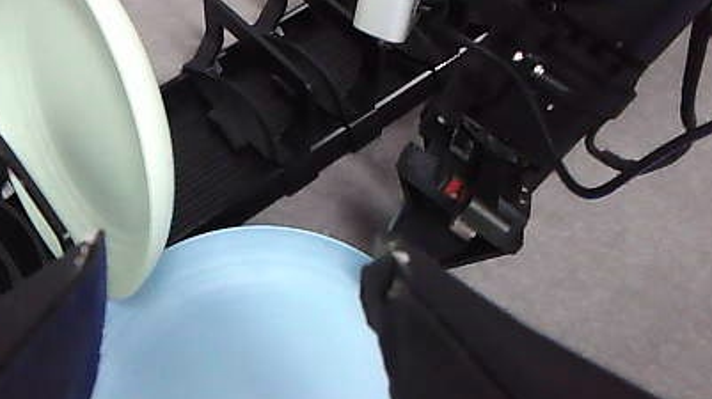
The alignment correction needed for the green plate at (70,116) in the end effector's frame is 10 centimeters left and 10 centimeters down.
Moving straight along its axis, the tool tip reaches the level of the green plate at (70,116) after 32 centimeters.
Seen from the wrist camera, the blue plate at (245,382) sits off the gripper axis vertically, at 22 centimeters down.
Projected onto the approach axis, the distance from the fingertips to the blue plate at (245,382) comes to 24 centimeters.
